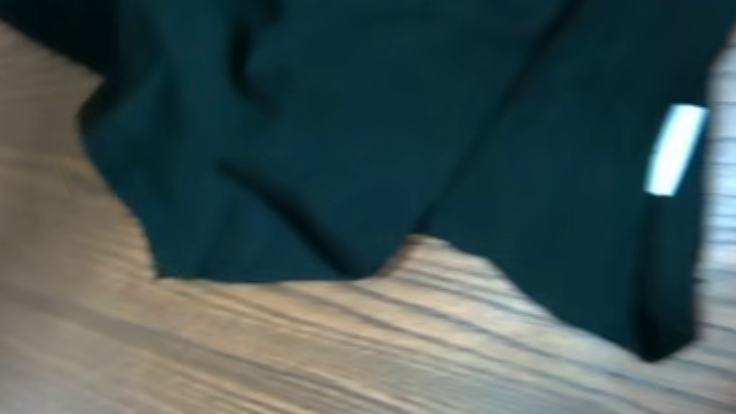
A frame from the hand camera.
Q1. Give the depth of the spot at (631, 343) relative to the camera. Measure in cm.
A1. It's roughly 19.6cm from the lens.

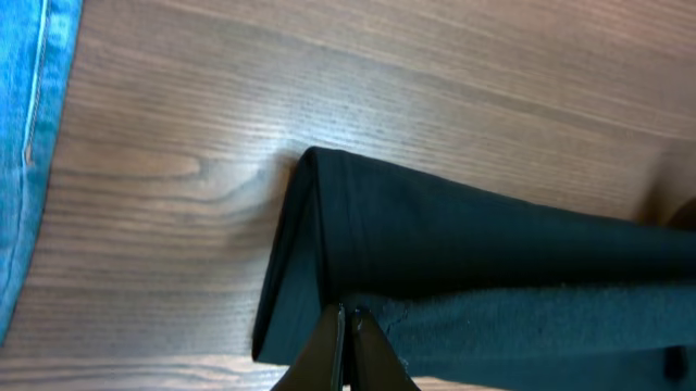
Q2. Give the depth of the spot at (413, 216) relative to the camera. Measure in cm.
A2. It's roughly 25.7cm from the lens.

